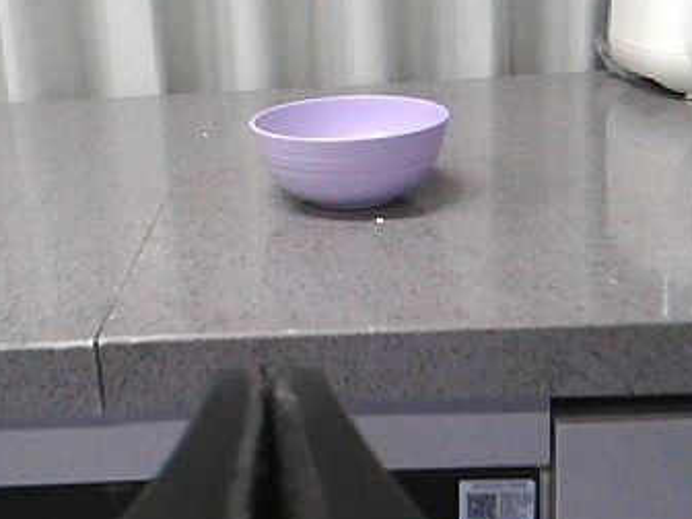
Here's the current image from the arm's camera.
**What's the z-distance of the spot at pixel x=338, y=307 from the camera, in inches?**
20.6

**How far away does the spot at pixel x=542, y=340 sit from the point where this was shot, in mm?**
501

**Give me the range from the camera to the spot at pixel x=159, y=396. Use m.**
0.506

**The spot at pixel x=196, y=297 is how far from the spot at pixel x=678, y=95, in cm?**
58.7

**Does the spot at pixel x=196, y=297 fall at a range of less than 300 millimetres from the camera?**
no

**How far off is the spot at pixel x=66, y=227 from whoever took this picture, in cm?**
66.3

